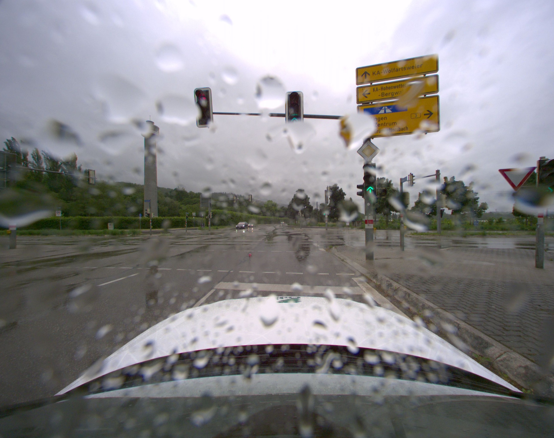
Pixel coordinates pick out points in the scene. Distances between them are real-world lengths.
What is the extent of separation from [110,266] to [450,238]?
22.1 m

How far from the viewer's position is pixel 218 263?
7.39 m

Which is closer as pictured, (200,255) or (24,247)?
(200,255)

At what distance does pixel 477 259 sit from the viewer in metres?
7.38

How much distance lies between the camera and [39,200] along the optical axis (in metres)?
74.3

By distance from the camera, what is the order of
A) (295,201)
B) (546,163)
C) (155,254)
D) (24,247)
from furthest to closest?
(295,201) > (24,247) > (155,254) > (546,163)

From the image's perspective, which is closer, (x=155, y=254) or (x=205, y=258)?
(x=205, y=258)

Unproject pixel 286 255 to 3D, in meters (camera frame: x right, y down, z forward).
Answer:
(0.24, 1.56, 8.77)

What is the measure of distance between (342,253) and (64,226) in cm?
5391

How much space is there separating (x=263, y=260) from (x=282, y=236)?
1132 centimetres

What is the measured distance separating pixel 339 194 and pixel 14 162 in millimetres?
42619

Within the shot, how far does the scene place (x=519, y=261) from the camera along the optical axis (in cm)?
707

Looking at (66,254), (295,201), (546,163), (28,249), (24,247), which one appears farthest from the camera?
(295,201)

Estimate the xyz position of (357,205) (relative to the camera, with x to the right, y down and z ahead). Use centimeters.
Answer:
(287, -47, 778)

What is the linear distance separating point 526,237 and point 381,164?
1700cm

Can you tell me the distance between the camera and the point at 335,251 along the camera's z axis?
983 cm

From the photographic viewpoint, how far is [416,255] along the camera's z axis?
834 cm

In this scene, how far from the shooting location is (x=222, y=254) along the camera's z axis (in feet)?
30.1

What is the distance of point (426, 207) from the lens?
4983 cm

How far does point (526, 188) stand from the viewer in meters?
33.2

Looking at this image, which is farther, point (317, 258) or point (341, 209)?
point (341, 209)

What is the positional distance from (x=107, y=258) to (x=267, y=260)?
22.3ft

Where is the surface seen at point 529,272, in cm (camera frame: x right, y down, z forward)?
(686, 150, 573)
